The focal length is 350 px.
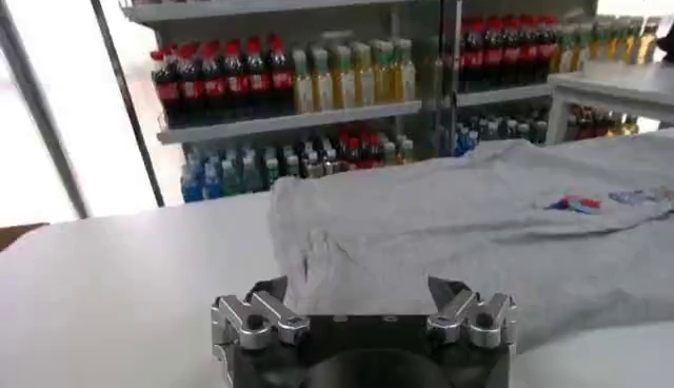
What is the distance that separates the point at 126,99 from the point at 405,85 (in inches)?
34.45

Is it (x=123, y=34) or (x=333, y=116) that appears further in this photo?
(x=123, y=34)

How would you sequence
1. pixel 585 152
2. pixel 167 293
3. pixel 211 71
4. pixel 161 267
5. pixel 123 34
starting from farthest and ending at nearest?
pixel 123 34 > pixel 211 71 > pixel 585 152 > pixel 161 267 > pixel 167 293

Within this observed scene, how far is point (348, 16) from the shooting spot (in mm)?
1409

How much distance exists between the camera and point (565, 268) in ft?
0.894

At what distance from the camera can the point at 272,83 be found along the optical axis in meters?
1.144

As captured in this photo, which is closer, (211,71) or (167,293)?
(167,293)

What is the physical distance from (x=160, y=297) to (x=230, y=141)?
115.4cm

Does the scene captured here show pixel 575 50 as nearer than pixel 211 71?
No

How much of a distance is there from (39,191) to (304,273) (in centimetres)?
208.3

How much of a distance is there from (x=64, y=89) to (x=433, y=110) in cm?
164.7

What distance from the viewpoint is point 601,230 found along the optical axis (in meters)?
0.316

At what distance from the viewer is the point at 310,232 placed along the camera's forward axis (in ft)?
1.161

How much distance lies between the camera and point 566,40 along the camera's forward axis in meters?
1.263

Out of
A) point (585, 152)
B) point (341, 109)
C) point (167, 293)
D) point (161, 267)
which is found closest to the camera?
point (167, 293)

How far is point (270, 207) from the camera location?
0.410 metres

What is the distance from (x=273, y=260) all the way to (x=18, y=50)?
1.878 m

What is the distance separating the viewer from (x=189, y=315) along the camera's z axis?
258mm

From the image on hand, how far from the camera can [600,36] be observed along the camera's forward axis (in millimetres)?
1287

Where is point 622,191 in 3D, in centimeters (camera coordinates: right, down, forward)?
(31.3, -0.8, 37.8)

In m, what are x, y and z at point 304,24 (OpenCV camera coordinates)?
(-0.132, -0.692, 1.382)

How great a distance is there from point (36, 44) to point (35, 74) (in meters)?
0.126

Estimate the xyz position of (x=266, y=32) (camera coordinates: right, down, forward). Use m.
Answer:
(-0.279, -0.651, 1.357)
